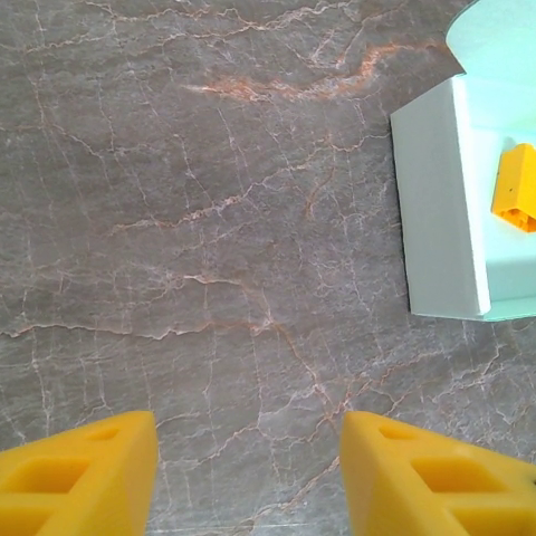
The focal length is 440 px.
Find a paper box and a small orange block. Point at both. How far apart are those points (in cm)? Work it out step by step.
Paper box: pixel (532, 55), depth ≈ 17.7 cm
Small orange block: pixel (527, 194), depth ≈ 23.4 cm
Offset in the image plane ≈ 5.9 cm
Depth offset = 23.4 − 17.7 = 5.7 cm
Total distance = √(offset in the image plane² + depth offset²) = √(5.9² + 5.7²) = 8.2 cm
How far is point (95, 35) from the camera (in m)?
0.169
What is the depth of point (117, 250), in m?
0.164
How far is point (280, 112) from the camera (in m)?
0.198
